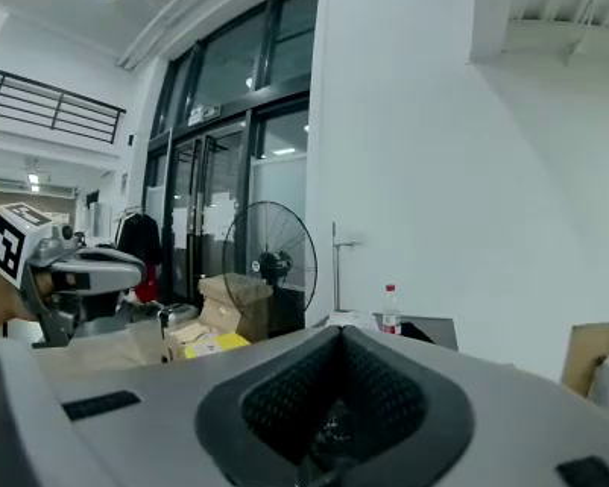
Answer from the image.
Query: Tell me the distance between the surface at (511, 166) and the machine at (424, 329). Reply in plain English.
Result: Looks like 0.98m.
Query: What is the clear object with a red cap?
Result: It is a plastic drink bottle.
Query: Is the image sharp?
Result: No, it looks somewhat soft and blurry, especially in the background.
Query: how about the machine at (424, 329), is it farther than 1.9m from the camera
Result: no
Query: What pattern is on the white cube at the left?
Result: Black-and-white square marker pattern
